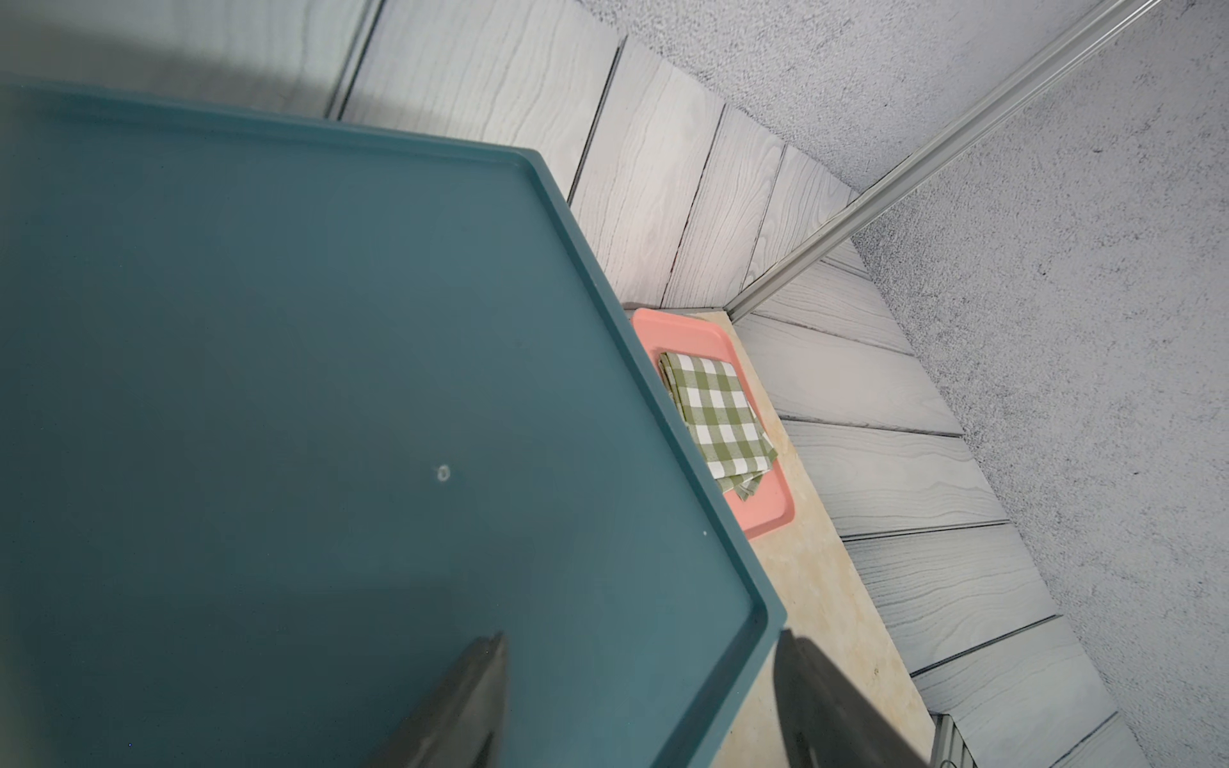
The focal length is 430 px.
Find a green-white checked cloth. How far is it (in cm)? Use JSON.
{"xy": [701, 382], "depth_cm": 57.0}
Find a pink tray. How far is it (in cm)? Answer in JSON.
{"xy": [667, 331], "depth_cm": 58.5}
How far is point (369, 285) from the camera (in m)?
0.136
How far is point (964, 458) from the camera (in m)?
0.628
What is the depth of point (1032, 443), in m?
0.586
